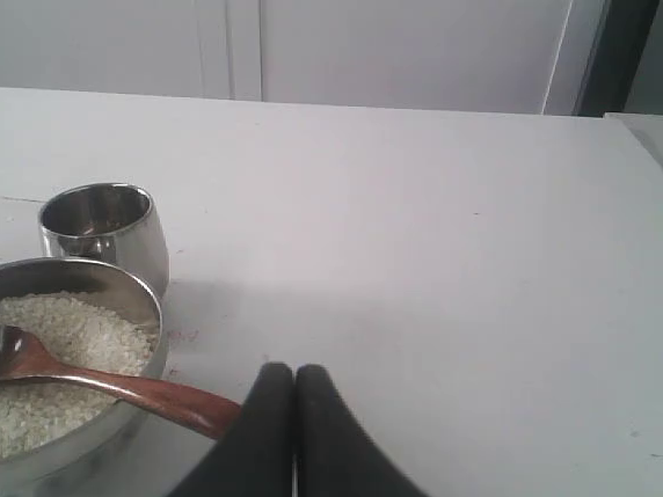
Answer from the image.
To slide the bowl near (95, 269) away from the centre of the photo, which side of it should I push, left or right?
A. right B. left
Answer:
A
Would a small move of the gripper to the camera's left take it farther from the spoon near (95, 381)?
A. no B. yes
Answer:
A
